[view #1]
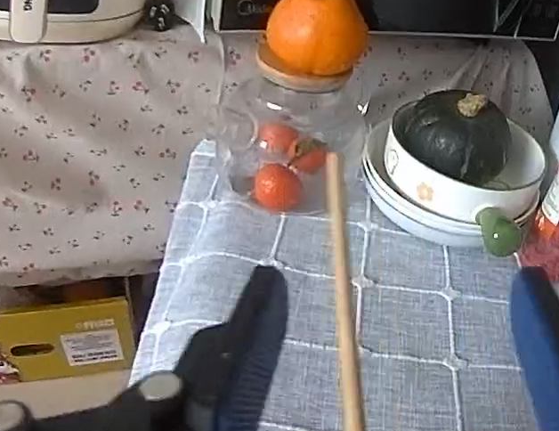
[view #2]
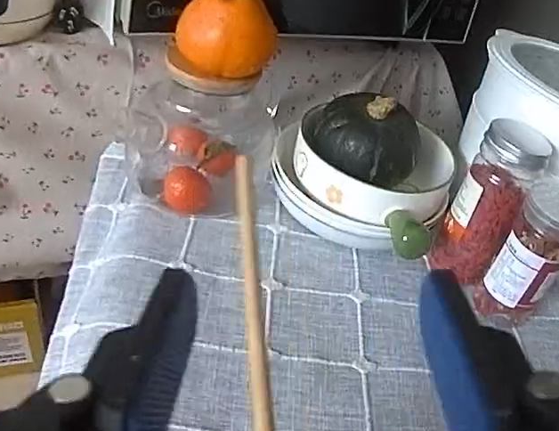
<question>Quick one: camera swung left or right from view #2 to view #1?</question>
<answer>left</answer>
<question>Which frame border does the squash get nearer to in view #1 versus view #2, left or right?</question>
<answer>right</answer>
